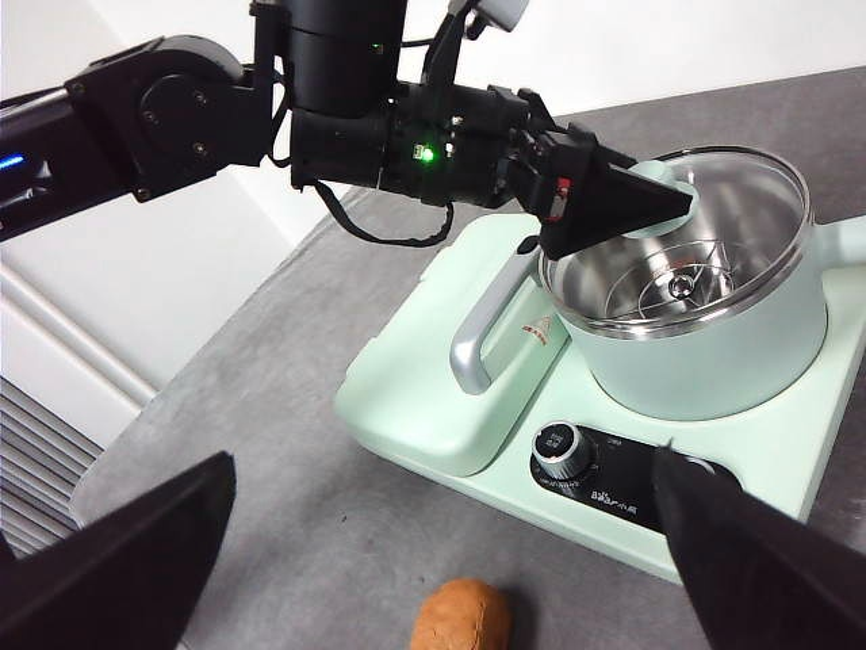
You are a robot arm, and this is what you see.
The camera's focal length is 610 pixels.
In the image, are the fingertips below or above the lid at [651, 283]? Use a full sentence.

In the image, the fingertips are below the lid at [651, 283].

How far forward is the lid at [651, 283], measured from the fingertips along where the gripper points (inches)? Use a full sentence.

The approach-axis offset between the TCP and the lid at [651, 283] is 10.8 inches.

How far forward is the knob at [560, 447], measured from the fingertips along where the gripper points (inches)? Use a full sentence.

The approach-axis offset between the TCP and the knob at [560, 447] is 9.2 inches.

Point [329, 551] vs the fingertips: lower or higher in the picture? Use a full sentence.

In the picture, point [329, 551] appears lower than the fingertips.

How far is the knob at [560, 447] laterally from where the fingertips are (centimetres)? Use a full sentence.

Measured sideways from the fingers, the position of the knob at [560, 447] is 7.5 centimetres right.

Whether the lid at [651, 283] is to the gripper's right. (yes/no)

yes

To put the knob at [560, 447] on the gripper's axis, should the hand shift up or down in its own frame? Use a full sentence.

To aim directly at the knob at [560, 447], the end effector must shift, in its own frame, down.

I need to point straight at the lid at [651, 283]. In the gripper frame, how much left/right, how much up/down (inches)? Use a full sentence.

In the gripper's frame, pointing the fingers straight at the lid at [651, 283] calls for a shift of 5.3 inches right and 1.9 inches down.

